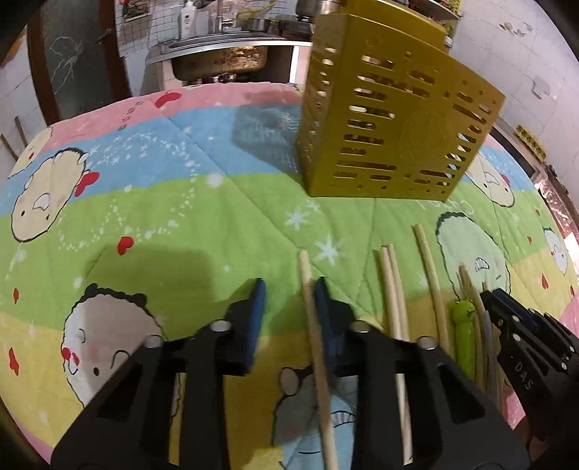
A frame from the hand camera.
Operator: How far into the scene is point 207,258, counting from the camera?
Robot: The depth is 12.7 centimetres.
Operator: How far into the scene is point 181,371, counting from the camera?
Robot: The depth is 6.5 centimetres.
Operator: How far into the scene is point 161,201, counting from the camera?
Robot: The depth is 14.3 centimetres.
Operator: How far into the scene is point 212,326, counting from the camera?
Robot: The depth is 7.7 centimetres.
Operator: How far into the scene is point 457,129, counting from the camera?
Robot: The depth is 12.0 centimetres.
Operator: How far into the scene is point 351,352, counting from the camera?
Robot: The depth is 6.9 centimetres.
